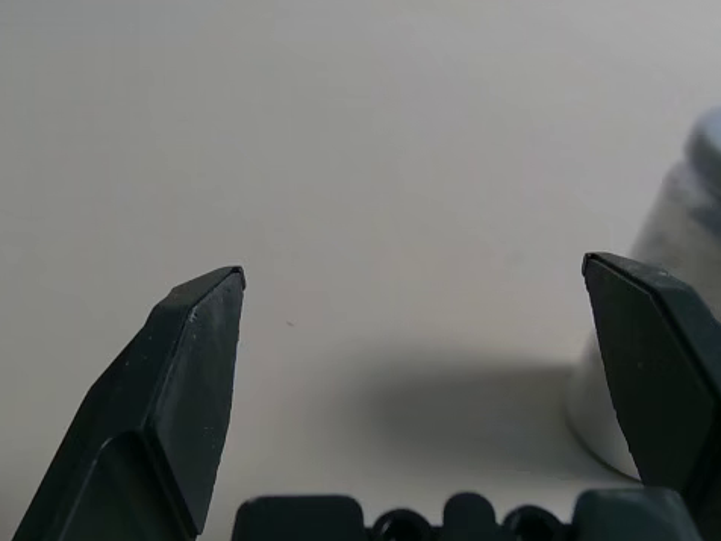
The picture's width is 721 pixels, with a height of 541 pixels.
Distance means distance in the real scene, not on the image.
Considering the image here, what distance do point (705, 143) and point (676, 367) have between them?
0.243ft

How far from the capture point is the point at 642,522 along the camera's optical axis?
6.1 centimetres

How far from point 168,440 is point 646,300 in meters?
0.079

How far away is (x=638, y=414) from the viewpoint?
101 mm

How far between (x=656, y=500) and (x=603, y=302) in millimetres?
59

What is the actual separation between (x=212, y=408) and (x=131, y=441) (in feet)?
0.083

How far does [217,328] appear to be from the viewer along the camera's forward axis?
11.1 cm

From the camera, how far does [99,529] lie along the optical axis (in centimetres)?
7.5

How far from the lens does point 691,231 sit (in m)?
0.144

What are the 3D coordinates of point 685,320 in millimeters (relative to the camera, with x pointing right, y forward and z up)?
(51, 92, -8)

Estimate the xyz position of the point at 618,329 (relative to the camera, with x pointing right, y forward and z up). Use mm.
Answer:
(48, 110, -11)

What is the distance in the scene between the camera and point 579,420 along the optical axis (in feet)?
0.663

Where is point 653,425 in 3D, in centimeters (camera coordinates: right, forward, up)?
(4.7, 9.5, -2.5)

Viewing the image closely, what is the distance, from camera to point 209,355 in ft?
0.346

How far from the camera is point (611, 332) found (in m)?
0.113

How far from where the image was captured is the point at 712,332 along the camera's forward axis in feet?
0.293
